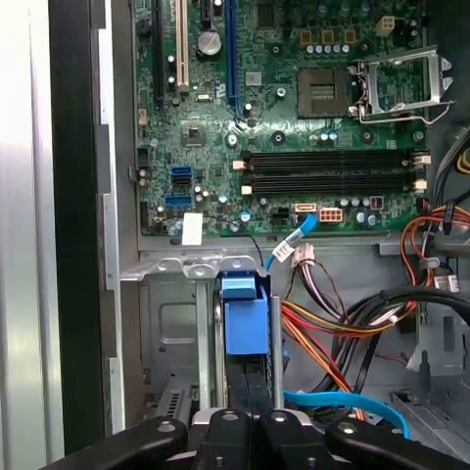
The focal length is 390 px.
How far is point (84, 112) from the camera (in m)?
0.172
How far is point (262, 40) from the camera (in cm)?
32.4
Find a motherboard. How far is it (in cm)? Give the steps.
Location: (257, 139)
Endpoints: (136, 118), (410, 115)
Apparent size = sqrt((410 - 136)^2 + (118 - 115)^2) = 274 px
True size ≈ 22.6 cm
Distance = focal length * true size / apparent size = 390 * 22.6 / 274 = 32.2 cm
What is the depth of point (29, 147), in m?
0.348
